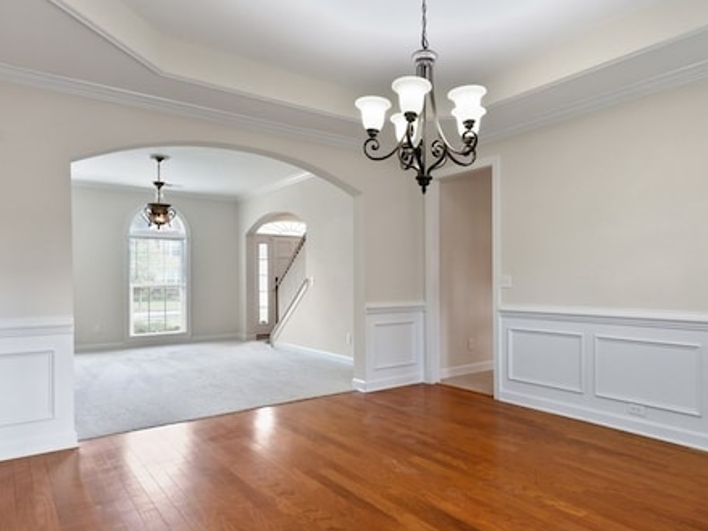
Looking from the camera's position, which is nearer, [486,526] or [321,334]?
[486,526]

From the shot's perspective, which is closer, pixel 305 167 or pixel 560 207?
pixel 560 207

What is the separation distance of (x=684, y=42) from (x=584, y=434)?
2.88 metres

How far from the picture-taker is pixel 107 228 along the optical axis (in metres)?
9.41

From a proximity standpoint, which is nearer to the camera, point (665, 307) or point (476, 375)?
point (665, 307)

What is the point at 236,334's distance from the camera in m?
10.5

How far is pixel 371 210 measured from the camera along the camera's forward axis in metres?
5.56

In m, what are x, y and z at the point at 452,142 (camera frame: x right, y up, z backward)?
(1.07, 1.32, -5.22)

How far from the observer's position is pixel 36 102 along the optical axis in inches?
154

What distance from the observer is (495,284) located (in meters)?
4.88

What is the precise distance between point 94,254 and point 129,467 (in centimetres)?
675

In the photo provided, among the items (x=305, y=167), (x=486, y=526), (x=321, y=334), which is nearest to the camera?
(x=486, y=526)

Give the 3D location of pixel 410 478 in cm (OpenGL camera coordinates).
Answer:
(36, -130, -303)

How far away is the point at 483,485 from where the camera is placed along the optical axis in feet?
9.40

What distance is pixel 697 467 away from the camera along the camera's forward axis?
294 centimetres

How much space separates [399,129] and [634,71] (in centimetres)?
197

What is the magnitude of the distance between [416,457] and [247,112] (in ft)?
10.5

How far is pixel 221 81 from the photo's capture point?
4047mm

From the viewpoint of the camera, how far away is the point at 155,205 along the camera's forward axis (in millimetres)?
8038

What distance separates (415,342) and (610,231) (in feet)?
8.74

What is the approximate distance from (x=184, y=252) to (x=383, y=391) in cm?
615

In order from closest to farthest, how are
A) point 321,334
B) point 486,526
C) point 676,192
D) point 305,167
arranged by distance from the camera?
point 486,526 < point 676,192 < point 305,167 < point 321,334

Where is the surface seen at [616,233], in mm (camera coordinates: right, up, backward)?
(2160, 264, -3816)
